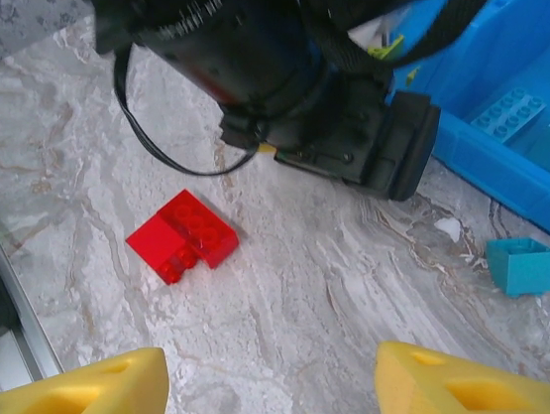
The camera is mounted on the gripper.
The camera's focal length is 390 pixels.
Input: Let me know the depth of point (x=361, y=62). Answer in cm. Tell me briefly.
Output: Close to 15.5 cm.
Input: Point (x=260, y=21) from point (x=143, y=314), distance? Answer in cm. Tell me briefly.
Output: Somewhere around 23.4 cm.
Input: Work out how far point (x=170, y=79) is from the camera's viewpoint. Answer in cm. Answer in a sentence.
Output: The camera is 43.4 cm from point (x=170, y=79).
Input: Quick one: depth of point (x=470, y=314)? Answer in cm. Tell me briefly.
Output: Close to 27.1 cm.
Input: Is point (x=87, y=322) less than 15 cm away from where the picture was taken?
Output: No
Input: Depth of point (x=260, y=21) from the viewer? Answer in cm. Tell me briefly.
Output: About 13.4 cm.
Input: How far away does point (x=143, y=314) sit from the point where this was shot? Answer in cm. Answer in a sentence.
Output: It's roughly 29.0 cm from the lens.
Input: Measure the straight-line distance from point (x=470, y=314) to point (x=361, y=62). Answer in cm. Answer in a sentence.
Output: It comes to 20.4 cm.
